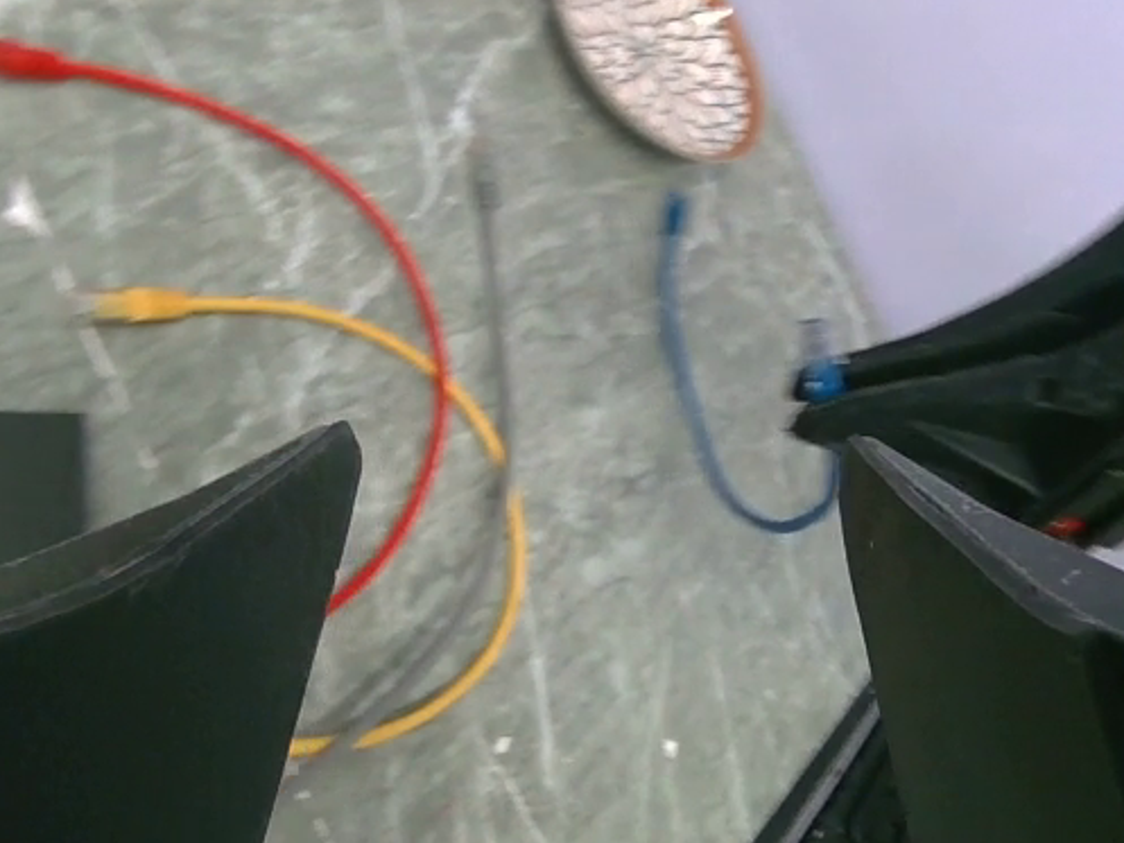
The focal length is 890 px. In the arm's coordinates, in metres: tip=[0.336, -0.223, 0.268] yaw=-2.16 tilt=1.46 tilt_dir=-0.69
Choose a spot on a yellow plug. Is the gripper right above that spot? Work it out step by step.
Yellow plug: at (123, 306)
Going straight down, the gripper lands at: (138, 662)
Offset right in the picture ≈ -0.044 m
Offset up in the picture ≈ 0.123 m
Picture right, in the arm's axes = (cos(yaw), sin(yaw)) = (cos(-2.16), sin(-2.16)) = (-0.556, -0.831)
Picture up, in the arm's axes = (-sin(yaw), cos(yaw)) = (0.831, -0.556)
Move = offset right × picture right + offset up × picture up = -0.044 × (-0.556, -0.831) + 0.123 × (0.831, -0.556) = (0.127, -0.032) m
Goal = tip + move = (0.336, -0.223) + (0.127, -0.032) = (0.463, -0.255) m
Length of the move = √(0.127² + (-0.032)²) = 0.131 m
Lined up (within 0.02 m)? 0.131 ≥ 0.02, so no
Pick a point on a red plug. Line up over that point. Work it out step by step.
Red plug: at (16, 59)
Going straight down, the gripper lands at: (138, 662)
Offset right in the picture ≈ -0.109 m
Offset up in the picture ≈ 0.208 m
Picture right, in the arm's axes = (cos(yaw), sin(yaw)) = (cos(-2.16), sin(-2.16)) = (-0.556, -0.831)
Picture up, in the arm's axes = (-sin(yaw), cos(yaw)) = (0.831, -0.556)
Move = offset right × picture right + offset up × picture up = -0.109 × (-0.556, -0.831) + 0.208 × (0.831, -0.556) = (0.233, -0.025) m
Goal = tip + move = (0.336, -0.223) + (0.233, -0.025) = (0.569, -0.248) m
Length of the move = √(0.233² + (-0.025)²) = 0.234 m
Already lined up (within 0.02 m)? 0.234 ≥ 0.02, so no
